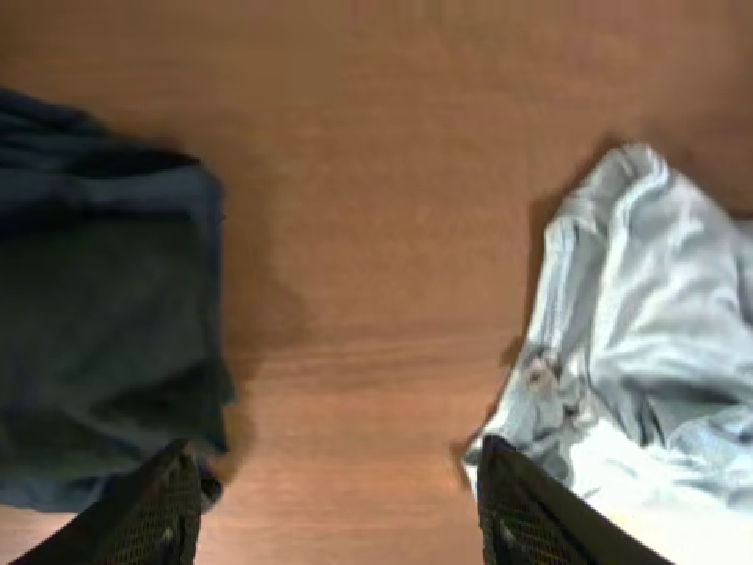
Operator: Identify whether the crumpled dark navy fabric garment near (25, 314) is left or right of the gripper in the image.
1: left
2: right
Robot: 1
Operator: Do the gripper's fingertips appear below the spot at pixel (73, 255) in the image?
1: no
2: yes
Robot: 2
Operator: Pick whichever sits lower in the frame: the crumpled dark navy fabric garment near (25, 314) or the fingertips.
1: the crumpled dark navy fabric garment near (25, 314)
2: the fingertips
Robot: 2
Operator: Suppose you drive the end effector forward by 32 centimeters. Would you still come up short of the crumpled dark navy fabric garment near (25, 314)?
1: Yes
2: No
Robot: 2
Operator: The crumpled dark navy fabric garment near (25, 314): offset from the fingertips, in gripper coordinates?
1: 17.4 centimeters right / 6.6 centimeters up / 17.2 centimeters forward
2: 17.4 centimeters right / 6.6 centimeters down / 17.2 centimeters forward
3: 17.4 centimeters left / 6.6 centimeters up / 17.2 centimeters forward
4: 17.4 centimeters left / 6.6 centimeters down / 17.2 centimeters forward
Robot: 4
